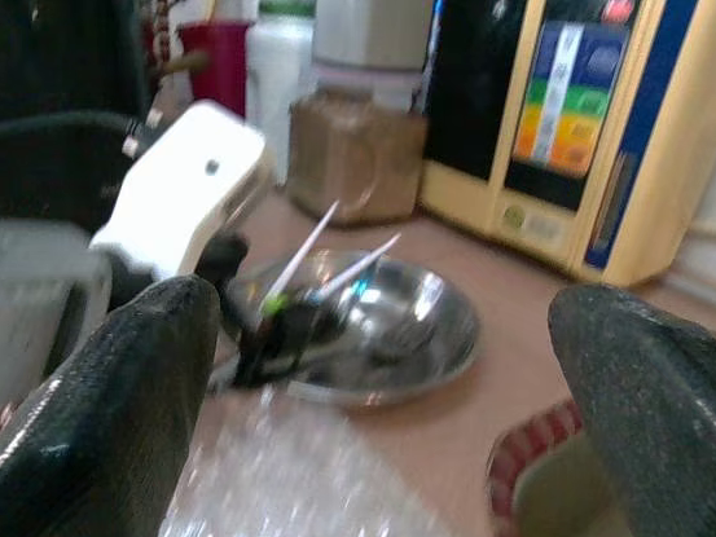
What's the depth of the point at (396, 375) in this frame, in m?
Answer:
0.303 m.
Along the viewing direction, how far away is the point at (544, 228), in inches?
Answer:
16.5 in.
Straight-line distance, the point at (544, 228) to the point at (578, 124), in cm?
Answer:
8.2 cm.
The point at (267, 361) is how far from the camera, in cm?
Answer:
25.6 cm.
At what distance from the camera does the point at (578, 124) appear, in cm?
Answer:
38.5 cm.
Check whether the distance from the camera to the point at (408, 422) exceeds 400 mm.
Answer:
No.
